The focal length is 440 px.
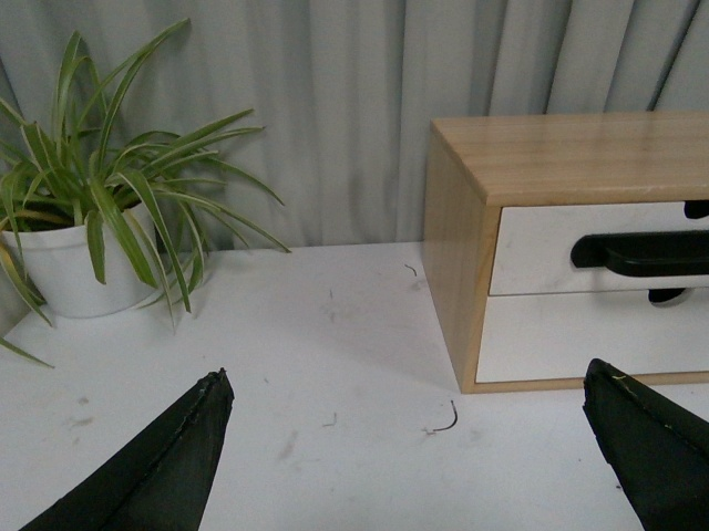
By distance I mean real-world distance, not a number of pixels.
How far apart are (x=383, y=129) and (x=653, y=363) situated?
413 millimetres

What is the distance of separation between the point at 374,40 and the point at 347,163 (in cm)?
15.9

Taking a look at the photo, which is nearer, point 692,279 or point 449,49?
point 692,279

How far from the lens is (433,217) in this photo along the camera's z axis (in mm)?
538

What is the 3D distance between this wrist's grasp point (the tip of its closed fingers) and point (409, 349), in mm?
391

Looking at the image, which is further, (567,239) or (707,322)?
(707,322)

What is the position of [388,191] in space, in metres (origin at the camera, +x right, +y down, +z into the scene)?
(0.049, -0.117, 0.649)

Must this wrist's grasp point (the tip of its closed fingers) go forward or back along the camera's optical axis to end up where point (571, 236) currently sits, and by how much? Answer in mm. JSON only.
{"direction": "forward", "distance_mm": 233}

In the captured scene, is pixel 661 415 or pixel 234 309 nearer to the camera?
pixel 661 415

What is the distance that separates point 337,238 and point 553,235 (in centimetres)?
39.6

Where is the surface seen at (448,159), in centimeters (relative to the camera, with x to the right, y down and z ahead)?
(9.3, -11.2, 44.1)

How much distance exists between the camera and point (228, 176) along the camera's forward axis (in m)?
0.617

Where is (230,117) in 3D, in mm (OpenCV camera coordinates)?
(-160, -199, 570)

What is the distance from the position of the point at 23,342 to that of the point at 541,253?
0.567 meters

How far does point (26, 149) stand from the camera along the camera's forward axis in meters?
0.517

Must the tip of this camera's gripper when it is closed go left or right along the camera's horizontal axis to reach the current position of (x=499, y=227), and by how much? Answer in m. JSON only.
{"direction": "right", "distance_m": 0.099}

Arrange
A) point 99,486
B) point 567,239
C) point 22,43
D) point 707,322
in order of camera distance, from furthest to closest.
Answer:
point 22,43, point 707,322, point 567,239, point 99,486

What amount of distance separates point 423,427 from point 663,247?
0.239 metres

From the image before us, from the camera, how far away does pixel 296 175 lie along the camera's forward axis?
629 mm

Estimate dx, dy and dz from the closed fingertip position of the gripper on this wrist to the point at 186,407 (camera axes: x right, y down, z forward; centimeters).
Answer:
(-4.1, 0.5, -1.8)

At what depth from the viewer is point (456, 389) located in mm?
430

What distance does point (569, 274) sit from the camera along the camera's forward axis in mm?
352

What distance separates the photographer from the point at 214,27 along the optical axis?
20.41 inches

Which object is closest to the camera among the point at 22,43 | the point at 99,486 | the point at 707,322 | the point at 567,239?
the point at 99,486

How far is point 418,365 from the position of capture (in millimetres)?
461

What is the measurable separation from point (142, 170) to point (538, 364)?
1.643 ft

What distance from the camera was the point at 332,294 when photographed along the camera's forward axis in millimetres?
578
